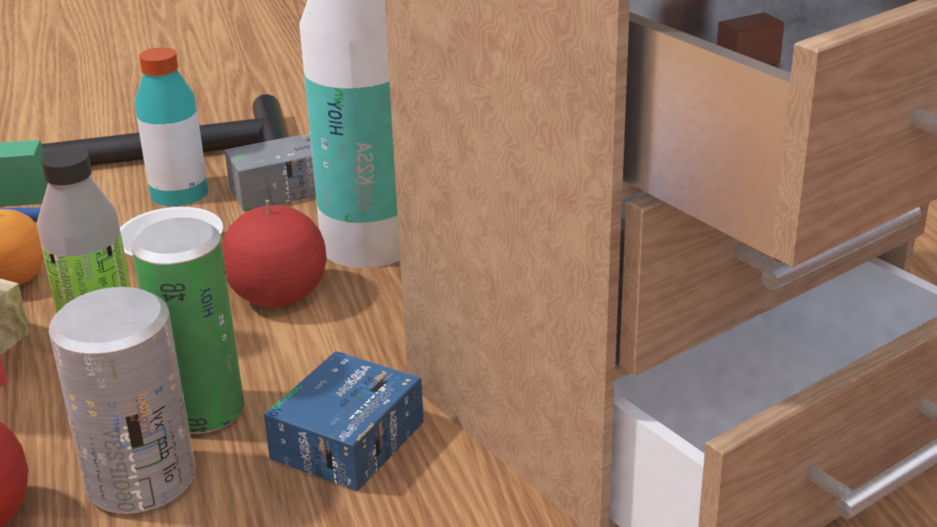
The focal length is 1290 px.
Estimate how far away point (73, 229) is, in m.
0.840
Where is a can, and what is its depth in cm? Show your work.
Location: (197, 315)
Edge pixels: (172, 218), (203, 434)
Size in the image = sqrt((203 - 172)^2 + (434 - 218)^2) = 218 px
Physical size ≈ 14.0 cm
Depth = focal length * physical size / size in the image = 1290 * 14.0 / 218 = 82.8 cm
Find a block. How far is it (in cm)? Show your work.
Location: (753, 36)
Edge pixels: (718, 33), (782, 40)
Size in the image = sqrt((782 - 718)^2 + (40 - 33)^2) = 64 px
Physical size ≈ 3.7 cm
Depth = focal length * physical size / size in the image = 1290 * 3.7 / 64 = 74.6 cm
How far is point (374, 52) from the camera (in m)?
0.912
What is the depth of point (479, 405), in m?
0.793
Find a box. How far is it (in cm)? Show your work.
Location: (345, 419)
Edge pixels: (284, 396), (404, 440)
Size in the image = sqrt((404 - 284)^2 + (440 - 396)^2) = 128 px
Physical size ≈ 8.0 cm
Depth = focal length * physical size / size in the image = 1290 * 8.0 / 128 = 80.6 cm
